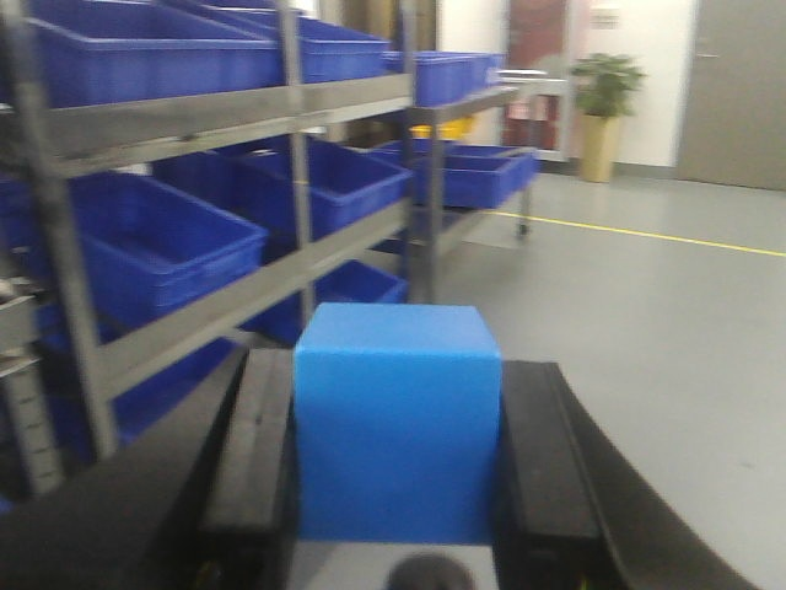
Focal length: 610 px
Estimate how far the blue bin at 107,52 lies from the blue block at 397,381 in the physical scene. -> 41.0 inches.
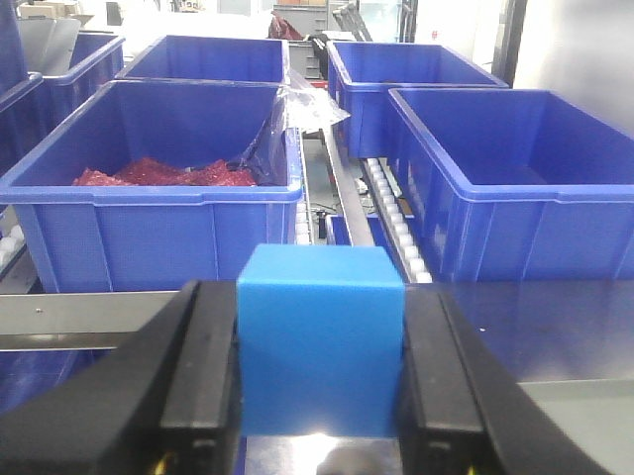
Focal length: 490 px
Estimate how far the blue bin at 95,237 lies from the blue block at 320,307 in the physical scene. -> 22.2 inches.
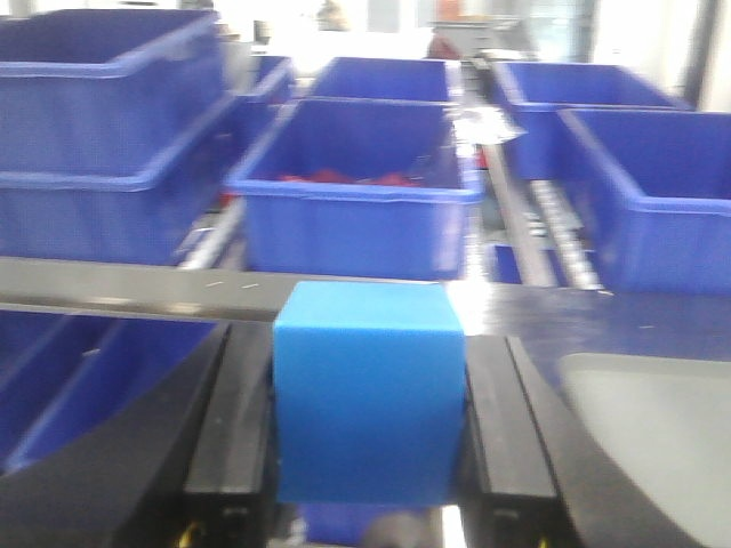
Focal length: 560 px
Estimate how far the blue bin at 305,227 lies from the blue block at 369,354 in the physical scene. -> 27.8 inches.
